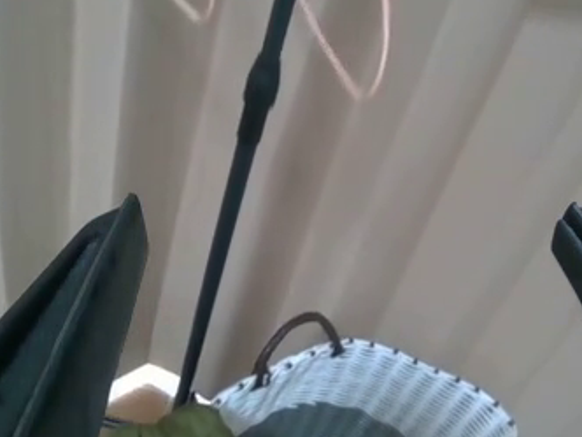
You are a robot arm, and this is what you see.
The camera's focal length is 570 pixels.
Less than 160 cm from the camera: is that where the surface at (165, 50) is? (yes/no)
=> yes
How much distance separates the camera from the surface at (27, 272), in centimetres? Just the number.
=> 104.0
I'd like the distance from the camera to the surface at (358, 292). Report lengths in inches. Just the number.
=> 36.5
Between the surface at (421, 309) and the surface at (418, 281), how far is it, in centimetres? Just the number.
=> 6.1
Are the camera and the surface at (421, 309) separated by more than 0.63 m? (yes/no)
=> yes
